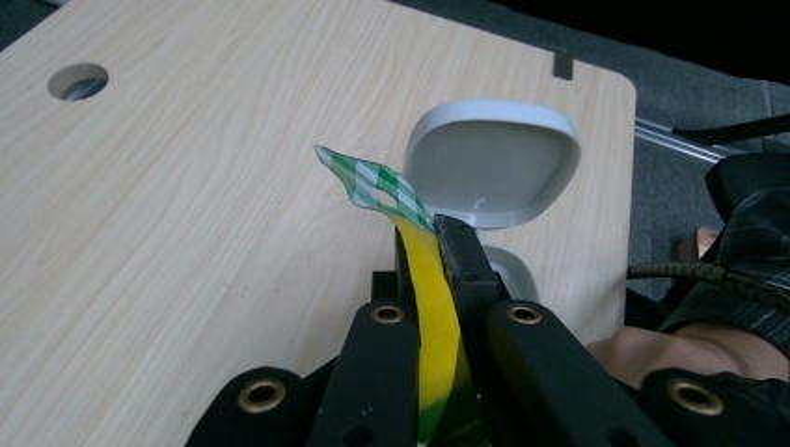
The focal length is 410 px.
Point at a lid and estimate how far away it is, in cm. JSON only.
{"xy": [492, 151], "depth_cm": 17.6}
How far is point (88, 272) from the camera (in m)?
0.29
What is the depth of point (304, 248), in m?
0.31
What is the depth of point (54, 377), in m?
0.26
